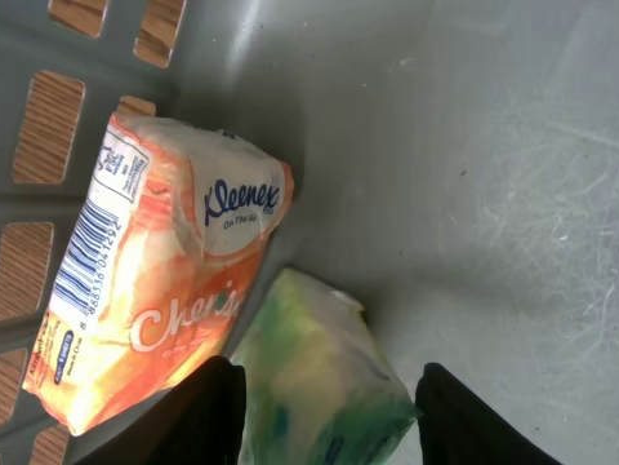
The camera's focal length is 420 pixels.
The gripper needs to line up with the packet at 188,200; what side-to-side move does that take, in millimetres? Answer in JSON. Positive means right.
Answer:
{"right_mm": -29}
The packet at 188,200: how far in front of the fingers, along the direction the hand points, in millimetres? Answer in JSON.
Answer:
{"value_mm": 14}
